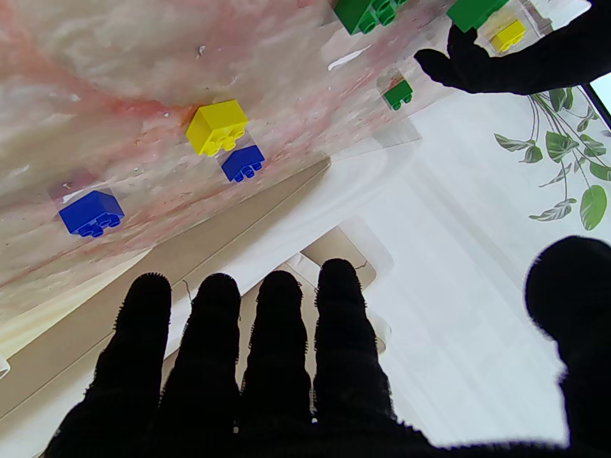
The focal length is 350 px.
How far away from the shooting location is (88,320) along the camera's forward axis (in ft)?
1.536

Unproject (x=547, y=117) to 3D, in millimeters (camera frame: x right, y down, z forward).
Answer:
(640, -296, 981)

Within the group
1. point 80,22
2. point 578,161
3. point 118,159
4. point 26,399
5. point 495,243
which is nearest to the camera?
point 80,22

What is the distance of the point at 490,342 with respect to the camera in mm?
692

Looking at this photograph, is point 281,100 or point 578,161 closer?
point 281,100

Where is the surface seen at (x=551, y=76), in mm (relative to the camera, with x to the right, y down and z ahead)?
(190, -119, 285)

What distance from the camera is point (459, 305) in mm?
695

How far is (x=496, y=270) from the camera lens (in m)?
0.755

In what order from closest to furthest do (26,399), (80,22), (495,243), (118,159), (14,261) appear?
(80,22) → (118,159) → (14,261) → (26,399) → (495,243)

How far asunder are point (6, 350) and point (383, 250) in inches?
24.17

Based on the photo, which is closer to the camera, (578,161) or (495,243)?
(495,243)

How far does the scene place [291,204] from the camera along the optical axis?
2.052 feet

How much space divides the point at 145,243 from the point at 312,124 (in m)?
0.280

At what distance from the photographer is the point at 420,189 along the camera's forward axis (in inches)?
29.54

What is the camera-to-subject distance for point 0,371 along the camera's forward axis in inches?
16.61

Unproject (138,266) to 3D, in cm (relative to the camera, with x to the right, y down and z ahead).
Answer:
(-25.3, 5.6, 50.6)

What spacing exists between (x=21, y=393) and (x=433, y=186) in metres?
0.793

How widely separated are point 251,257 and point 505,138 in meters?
0.720

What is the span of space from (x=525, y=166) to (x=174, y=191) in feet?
2.846

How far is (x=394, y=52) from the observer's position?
0.347m

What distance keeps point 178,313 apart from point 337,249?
0.958 ft

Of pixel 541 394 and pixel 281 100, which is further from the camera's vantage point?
pixel 541 394

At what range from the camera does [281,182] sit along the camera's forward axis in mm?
628
